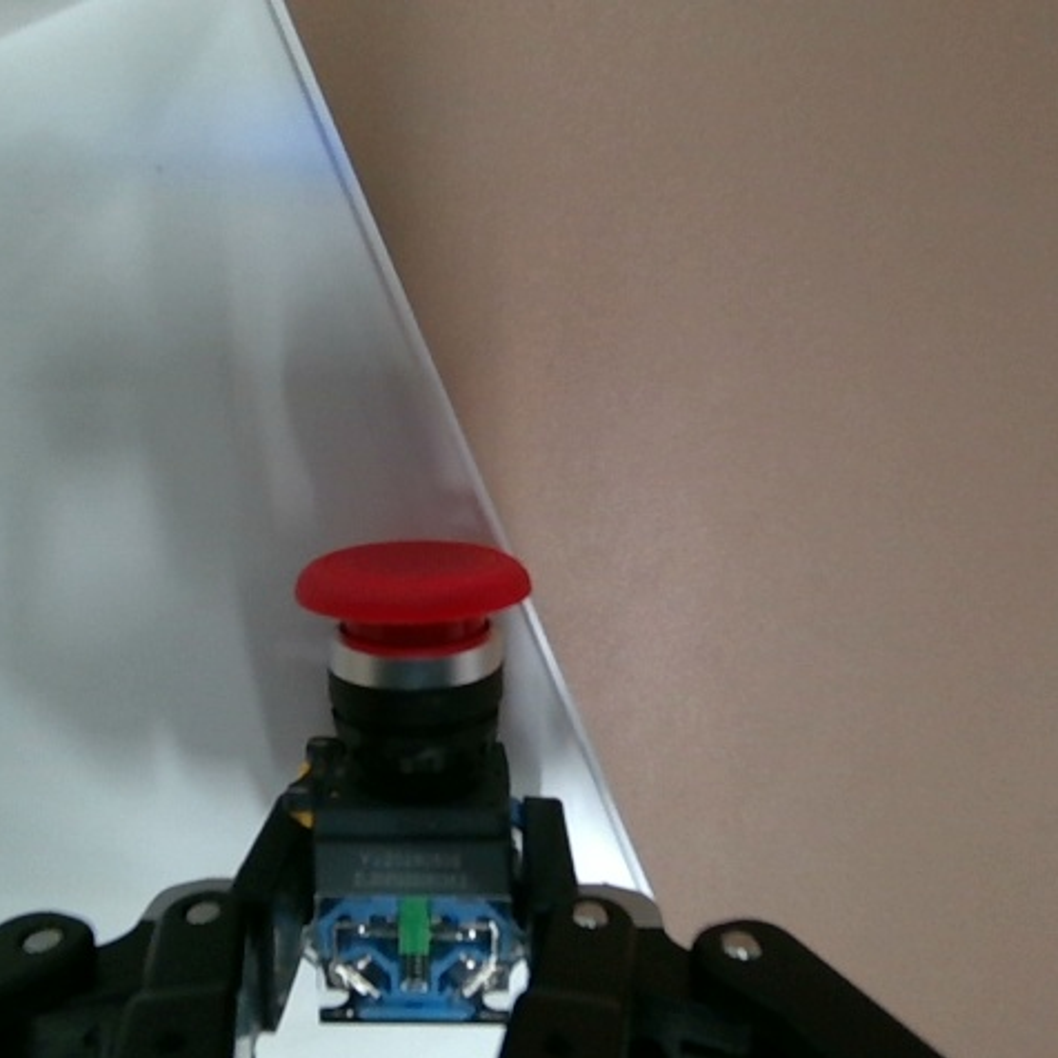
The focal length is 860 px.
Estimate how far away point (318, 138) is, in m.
0.15
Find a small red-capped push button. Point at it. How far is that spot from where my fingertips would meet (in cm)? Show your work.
Where the fingertips would meet: pixel (424, 850), depth ≈ 16.4 cm
Small red-capped push button: pixel (403, 599), depth ≈ 13.4 cm
Forward = object depth − fingertip depth = 13.4 − 16.4 = -3.0 cm
Right of the fingertips ≈ -0.1 cm
Down from the fingertips ≈ -5.0 cm
Total distance = √(forward² + right² + down²) = √((-3.0)² + (-0.1)² + (-5.0)²) = 5.8 cm
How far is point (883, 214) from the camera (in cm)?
29.8
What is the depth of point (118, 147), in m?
0.15
